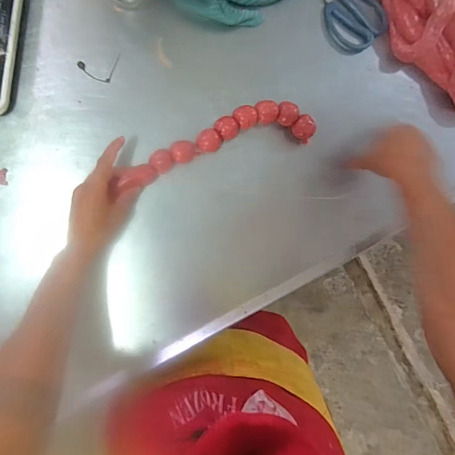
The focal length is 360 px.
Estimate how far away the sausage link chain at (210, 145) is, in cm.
54.2
